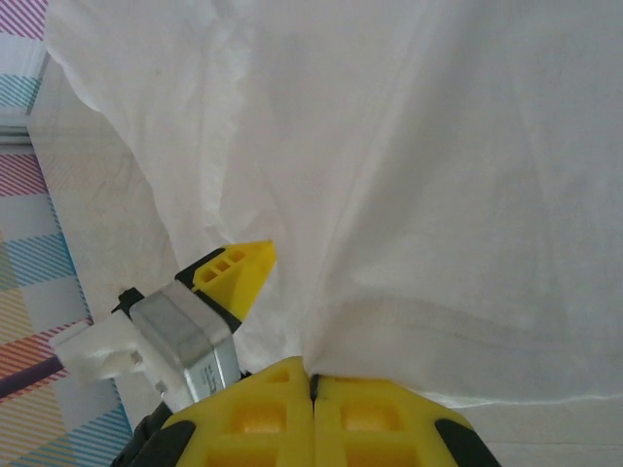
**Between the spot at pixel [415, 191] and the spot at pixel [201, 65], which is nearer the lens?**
spot at pixel [415, 191]

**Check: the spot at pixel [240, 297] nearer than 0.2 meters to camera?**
No.

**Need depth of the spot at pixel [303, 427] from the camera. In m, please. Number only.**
0.061

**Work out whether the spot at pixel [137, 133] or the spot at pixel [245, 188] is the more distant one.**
spot at pixel [137, 133]

